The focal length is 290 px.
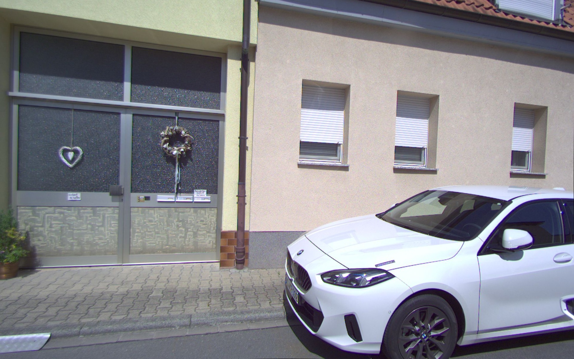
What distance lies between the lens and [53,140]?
16.3 feet

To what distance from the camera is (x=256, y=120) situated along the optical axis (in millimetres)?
4503

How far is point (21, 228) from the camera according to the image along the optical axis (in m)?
4.17

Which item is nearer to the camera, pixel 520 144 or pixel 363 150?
pixel 363 150

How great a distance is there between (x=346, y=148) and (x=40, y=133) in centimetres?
493

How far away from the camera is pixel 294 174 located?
470cm

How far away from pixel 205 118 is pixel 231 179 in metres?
1.04

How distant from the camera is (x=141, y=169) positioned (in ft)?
14.7

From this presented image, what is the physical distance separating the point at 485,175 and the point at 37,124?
25.9 ft

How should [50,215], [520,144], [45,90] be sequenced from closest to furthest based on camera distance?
[50,215], [45,90], [520,144]

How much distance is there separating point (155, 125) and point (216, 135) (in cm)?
91

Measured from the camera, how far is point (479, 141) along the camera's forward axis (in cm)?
552

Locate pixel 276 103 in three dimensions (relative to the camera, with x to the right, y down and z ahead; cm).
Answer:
(-21, -116, 458)

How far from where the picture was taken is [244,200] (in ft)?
15.0

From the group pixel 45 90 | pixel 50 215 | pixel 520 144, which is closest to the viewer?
pixel 50 215

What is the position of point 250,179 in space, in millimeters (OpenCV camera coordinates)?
(-588, -34, 4515)

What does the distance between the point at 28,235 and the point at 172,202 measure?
2.01 metres

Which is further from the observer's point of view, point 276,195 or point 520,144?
point 520,144

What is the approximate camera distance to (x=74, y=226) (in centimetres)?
428

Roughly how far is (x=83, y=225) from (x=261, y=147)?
2816 mm

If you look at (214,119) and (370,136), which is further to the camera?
(370,136)

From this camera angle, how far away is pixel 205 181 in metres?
4.72

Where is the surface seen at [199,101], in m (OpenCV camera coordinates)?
(-1.41, -1.21, 4.62)
